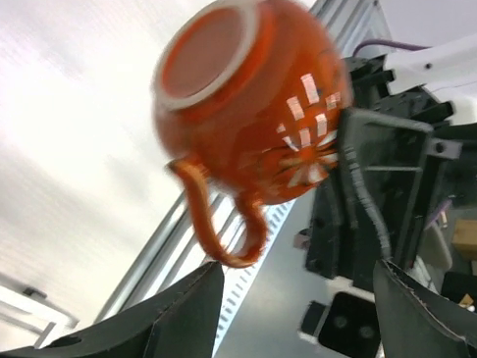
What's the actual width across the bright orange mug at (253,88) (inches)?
2.9 inches

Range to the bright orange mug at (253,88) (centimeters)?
12.8 centimeters

